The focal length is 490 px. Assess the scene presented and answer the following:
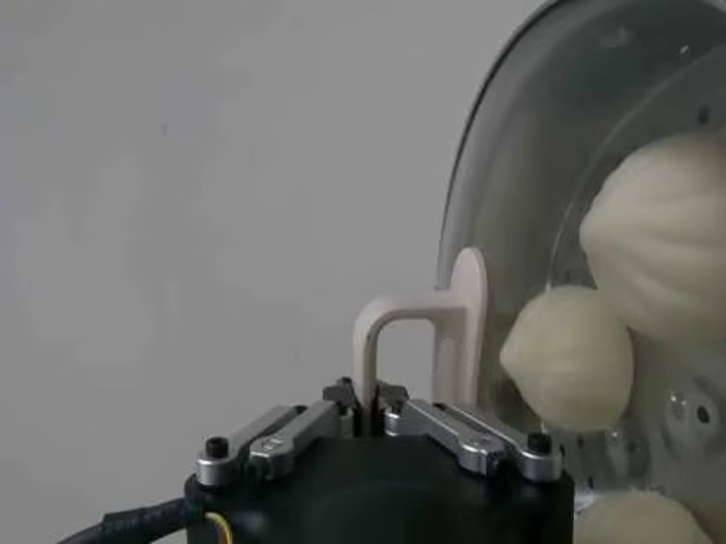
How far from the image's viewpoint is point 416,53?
0.482 metres

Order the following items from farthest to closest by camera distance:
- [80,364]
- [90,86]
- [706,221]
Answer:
[80,364] → [90,86] → [706,221]

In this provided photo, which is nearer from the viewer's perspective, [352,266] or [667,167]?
[667,167]

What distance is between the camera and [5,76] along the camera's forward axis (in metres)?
0.454

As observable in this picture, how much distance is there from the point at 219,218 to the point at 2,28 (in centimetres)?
27.3

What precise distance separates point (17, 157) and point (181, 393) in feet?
0.958

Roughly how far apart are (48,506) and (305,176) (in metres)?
0.465

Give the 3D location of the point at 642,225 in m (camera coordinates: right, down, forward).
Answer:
(0.098, -0.016, 0.177)

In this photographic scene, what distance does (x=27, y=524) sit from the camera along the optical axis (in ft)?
1.699

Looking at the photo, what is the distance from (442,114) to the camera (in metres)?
0.493

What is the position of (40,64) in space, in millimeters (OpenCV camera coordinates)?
(-314, -202, 456)

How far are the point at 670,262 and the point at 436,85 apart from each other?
365 millimetres

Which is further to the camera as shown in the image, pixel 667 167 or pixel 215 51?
pixel 215 51

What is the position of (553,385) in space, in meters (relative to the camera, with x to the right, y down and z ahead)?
(0.100, 0.060, 0.263)

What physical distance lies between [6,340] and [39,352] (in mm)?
36

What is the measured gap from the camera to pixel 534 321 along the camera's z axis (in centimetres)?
27.8

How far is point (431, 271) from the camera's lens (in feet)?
1.701

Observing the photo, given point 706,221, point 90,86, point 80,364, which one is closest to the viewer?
point 706,221

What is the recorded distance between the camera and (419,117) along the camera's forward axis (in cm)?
49.2

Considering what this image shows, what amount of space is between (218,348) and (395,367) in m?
0.192

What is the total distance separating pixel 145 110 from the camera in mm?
469

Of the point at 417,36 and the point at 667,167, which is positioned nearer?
the point at 667,167

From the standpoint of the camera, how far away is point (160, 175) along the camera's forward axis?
1.571 feet
